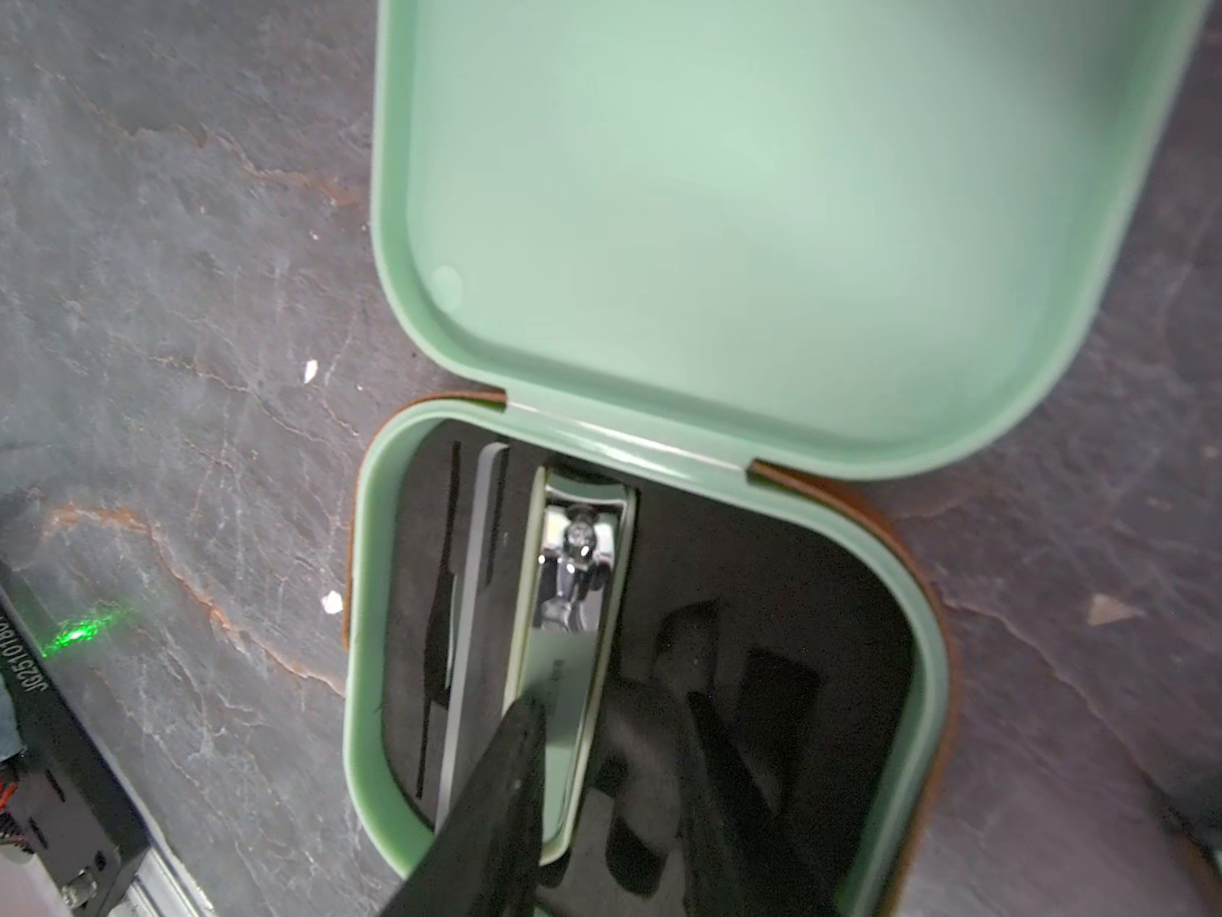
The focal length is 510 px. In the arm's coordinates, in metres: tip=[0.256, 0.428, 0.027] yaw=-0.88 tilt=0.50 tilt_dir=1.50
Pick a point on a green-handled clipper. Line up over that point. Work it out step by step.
Green-handled clipper: at (573, 605)
Spot straight below the gripper: (620, 732)
Gap right in the picture ≈ -0.007 m
Gap up in the picture ≈ 0.024 m
Picture right, in the arm's axes = (cos(yaw), sin(yaw)) = (cos(-0.88), sin(-0.88)) = (0.637, -0.771)
Picture up, in the arm's axes = (-sin(yaw), cos(yaw)) = (0.771, 0.637)
Move = gap right × picture right + gap up × picture up = -0.007 × (0.637, -0.771) + 0.024 × (0.771, 0.637) = (0.014, 0.021) m
Goal = tip + move = (0.256, 0.428) + (0.014, 0.021) = (0.270, 0.449) m
Length of the move = √(0.014² + 0.021²) = 0.025 m
Lined up already (within 0.02 m)? 0.025 ≥ 0.02, so no
